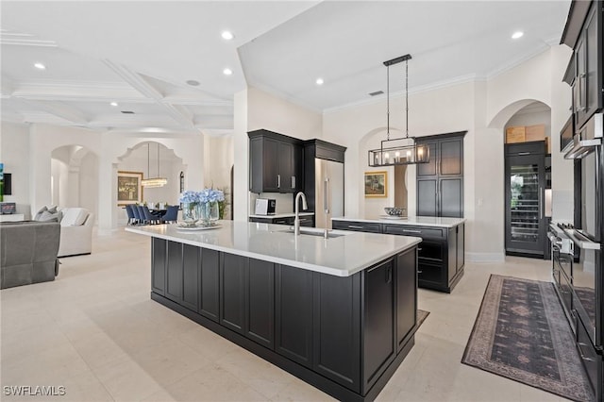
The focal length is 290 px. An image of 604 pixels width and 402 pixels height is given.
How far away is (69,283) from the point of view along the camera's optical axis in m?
4.08

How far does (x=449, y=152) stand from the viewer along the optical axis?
5.54 m

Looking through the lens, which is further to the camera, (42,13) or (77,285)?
(77,285)

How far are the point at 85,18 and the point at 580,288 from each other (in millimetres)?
5044

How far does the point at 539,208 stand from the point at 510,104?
220 centimetres

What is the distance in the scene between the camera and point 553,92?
4.04 meters

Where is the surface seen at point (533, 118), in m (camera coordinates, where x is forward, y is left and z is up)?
(6.22, -5.00, 1.78)

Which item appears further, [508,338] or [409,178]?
[409,178]

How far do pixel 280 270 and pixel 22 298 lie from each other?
3576 mm

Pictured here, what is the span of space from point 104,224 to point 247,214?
621 centimetres

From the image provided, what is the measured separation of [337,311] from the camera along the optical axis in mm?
1750

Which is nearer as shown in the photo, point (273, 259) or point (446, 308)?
point (273, 259)

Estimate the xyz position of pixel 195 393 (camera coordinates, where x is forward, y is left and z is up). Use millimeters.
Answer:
(1802, 664, -1206)

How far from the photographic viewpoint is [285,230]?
305 cm

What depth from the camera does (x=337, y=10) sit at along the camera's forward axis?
337 cm

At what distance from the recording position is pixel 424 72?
515 centimetres

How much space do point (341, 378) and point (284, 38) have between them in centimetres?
403

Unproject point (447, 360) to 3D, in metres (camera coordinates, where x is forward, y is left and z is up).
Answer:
(2.16, -1.09, -1.20)

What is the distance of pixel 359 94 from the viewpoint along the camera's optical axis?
6.29 m

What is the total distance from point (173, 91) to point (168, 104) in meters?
0.46

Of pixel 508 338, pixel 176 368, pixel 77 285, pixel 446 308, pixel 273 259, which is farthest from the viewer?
pixel 77 285

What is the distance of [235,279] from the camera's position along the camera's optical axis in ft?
7.77

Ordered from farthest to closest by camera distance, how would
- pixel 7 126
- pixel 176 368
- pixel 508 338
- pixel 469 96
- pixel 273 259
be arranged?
pixel 7 126 → pixel 469 96 → pixel 508 338 → pixel 176 368 → pixel 273 259
